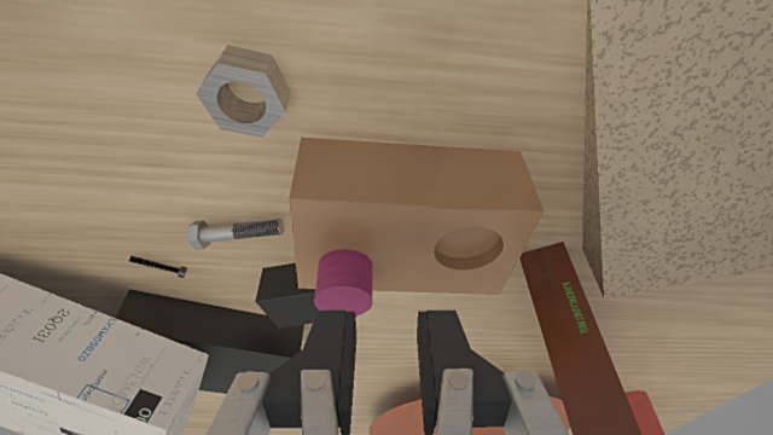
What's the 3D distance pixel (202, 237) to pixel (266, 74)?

4 in

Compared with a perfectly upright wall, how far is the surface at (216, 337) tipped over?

0 degrees

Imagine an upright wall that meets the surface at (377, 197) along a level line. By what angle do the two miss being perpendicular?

88 degrees

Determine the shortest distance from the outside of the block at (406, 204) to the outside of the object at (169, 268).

3 in

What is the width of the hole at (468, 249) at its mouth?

1 in

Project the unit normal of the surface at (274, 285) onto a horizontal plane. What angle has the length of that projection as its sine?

90 degrees

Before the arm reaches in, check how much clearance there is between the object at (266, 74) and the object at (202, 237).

2 in

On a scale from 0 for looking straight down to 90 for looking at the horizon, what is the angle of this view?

47 degrees

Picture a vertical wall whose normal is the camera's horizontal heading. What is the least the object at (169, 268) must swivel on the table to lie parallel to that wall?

29 degrees

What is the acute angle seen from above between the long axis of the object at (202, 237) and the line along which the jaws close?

7 degrees

